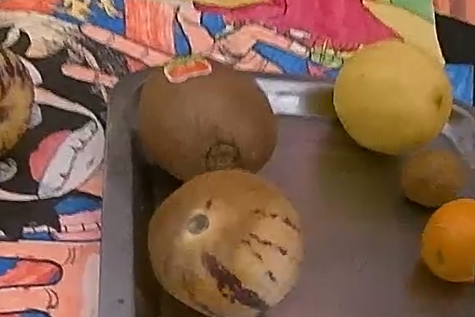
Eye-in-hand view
Which word wrongly describes where the striped tan melon is relative to the small brown fruit located at 431,177, right or left?
(A) right (B) left
-> A
Counting pixel columns from the left edge, does the yellow fruit located at 392,107 sit in a higher-numbered column than the brown kiwi?
(A) yes (B) no
-> A
In pixel coordinates with the origin at the top-left and y increasing downward, which has the larger y value: the striped tan melon or the brown kiwi?
(A) the brown kiwi (B) the striped tan melon
-> B
In a depth map from this camera where larger values mean farther, would the striped tan melon have a smaller value than the yellow fruit located at 392,107?
(A) yes (B) no
-> A
Would cropping away the right half of this picture keep the yellow fruit located at 392,107 in view?
(A) yes (B) no
-> B
If you stuck a marker halfway between the small brown fruit located at 431,177 and the striped tan melon, which side of the marker would the striped tan melon be on, left or right?
(A) left (B) right
-> A
